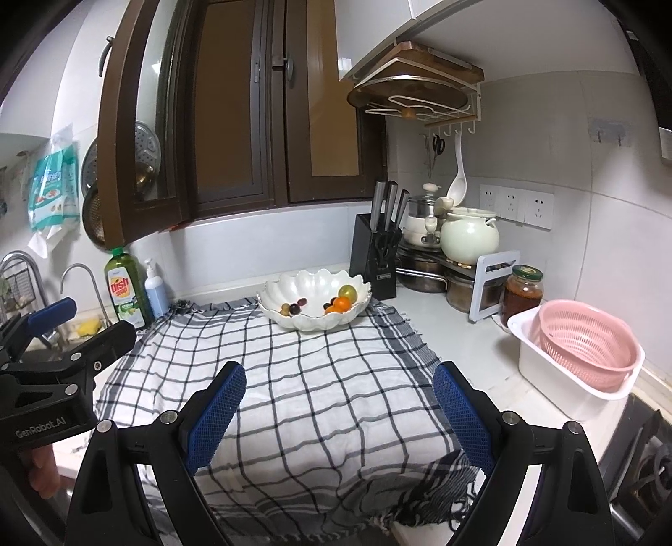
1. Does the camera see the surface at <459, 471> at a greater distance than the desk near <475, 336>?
No
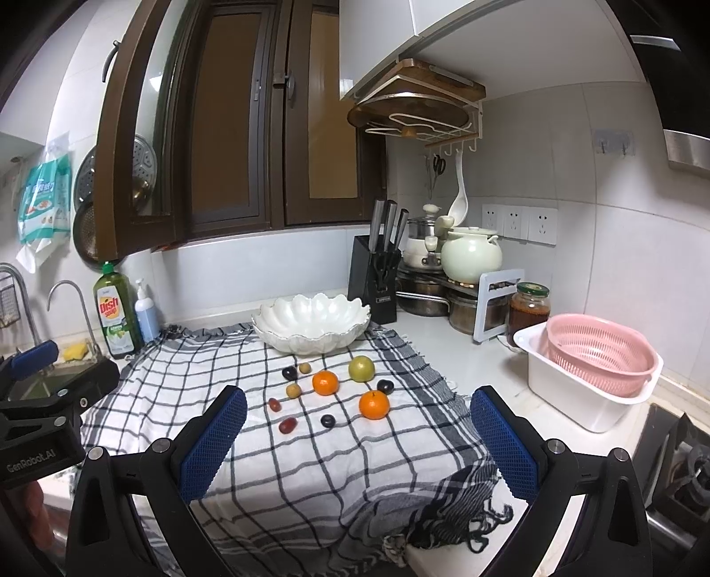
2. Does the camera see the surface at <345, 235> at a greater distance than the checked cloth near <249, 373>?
Yes
